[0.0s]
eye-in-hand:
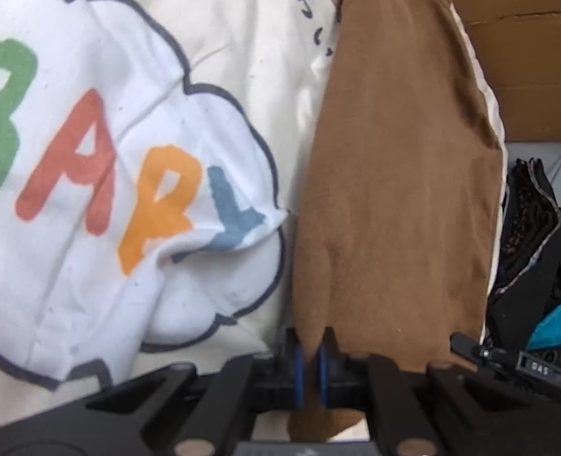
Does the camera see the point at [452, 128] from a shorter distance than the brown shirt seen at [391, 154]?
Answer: No
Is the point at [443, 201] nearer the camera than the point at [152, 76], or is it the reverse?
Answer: The point at [152, 76]
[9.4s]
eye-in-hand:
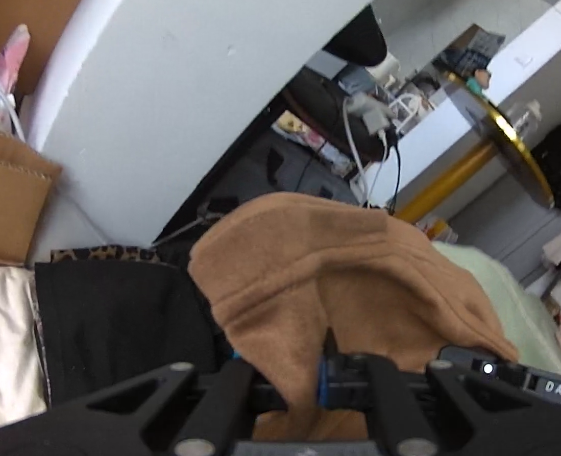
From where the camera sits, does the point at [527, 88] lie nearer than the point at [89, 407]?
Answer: No
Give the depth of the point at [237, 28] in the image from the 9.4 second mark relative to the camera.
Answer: 15.4 in
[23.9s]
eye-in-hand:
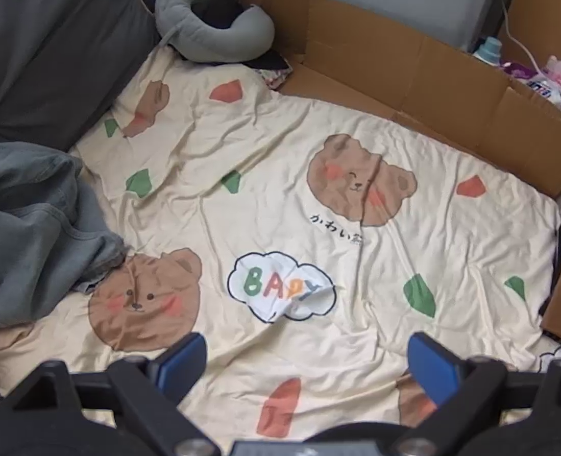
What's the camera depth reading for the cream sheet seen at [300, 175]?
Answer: 28.0 in
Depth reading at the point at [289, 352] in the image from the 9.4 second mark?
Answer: 3.9 in
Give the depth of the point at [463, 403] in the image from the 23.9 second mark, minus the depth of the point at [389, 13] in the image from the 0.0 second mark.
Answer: -6.0 in
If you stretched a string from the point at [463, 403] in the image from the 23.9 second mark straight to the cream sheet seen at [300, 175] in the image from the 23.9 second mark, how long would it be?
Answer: 25.8 in
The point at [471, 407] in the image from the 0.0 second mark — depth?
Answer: 2.6 in
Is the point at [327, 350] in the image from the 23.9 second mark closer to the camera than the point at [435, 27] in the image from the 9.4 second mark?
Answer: Yes
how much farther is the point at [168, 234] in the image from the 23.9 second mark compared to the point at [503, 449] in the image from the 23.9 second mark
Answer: 23.1 in
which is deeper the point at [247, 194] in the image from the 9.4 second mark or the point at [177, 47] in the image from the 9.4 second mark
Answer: The point at [247, 194] in the image from the 9.4 second mark
